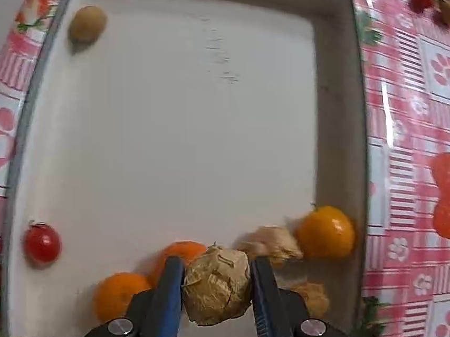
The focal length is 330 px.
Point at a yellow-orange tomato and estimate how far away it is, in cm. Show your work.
Pixel: (324, 234)
Edges: (324, 206), (324, 258)
Apparent size = 258 − 206 = 52 px
Physical size ≈ 3.1 cm
Distance = focal length × physical size / apparent size = 330 × 3.1 / 52 = 19.7 cm
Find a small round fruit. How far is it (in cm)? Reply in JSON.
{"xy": [42, 246], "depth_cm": 17.3}
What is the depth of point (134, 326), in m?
0.08
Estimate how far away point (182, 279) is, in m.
0.11
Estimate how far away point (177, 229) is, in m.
0.20
